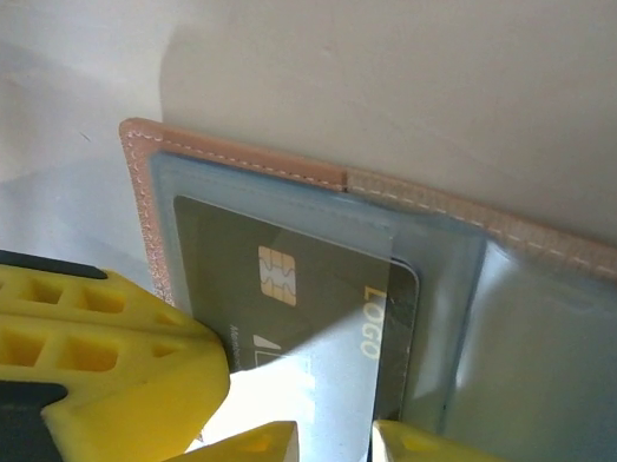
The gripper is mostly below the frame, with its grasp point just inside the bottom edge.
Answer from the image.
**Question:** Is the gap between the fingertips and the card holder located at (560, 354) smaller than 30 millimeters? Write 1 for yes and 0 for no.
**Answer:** 0

